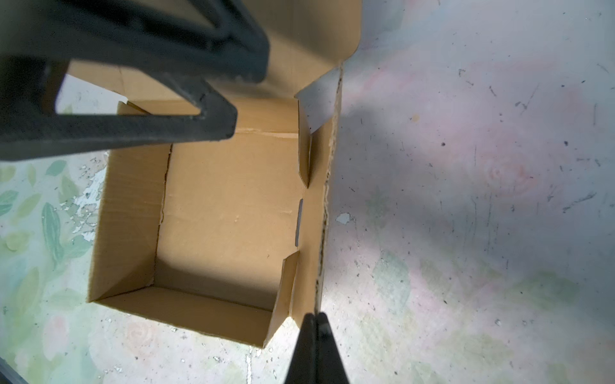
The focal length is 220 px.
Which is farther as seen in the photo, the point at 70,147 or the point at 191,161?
the point at 191,161

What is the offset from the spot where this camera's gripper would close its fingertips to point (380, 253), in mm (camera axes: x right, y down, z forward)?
(61, -6, 98)

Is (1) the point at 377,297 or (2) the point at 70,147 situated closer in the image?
(2) the point at 70,147

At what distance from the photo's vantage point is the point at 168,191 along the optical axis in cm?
21.9

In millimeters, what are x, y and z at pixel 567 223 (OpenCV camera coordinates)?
(208, 17, 176)

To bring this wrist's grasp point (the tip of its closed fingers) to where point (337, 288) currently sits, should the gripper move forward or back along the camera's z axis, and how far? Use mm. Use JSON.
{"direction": "forward", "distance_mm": 100}

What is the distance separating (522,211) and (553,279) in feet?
0.182

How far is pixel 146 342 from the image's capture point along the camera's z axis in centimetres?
21.5

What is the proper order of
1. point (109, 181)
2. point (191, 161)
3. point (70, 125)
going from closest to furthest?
point (70, 125) < point (109, 181) < point (191, 161)

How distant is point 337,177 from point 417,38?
0.465 feet

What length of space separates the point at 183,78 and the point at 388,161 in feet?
0.536

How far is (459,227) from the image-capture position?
186mm

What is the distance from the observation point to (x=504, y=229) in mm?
182

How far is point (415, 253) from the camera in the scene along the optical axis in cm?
18.9

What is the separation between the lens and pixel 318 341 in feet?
0.250

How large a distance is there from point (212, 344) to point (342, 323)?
0.411 ft

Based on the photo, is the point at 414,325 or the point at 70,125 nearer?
the point at 70,125

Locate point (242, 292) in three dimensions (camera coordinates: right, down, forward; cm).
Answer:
(-6.5, 8.0, 20.1)

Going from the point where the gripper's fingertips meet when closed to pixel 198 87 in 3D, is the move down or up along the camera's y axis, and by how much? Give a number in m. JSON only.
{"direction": "up", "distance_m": 0.096}

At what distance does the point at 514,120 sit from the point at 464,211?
0.085m

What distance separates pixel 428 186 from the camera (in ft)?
0.628

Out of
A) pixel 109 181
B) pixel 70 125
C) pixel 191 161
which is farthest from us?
pixel 191 161

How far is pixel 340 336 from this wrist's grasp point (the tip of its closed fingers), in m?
0.118

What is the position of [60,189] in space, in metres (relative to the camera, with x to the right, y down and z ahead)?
(-0.279, -0.012, 0.240)

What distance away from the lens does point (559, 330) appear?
0.565 feet

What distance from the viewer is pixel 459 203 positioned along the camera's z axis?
187 mm
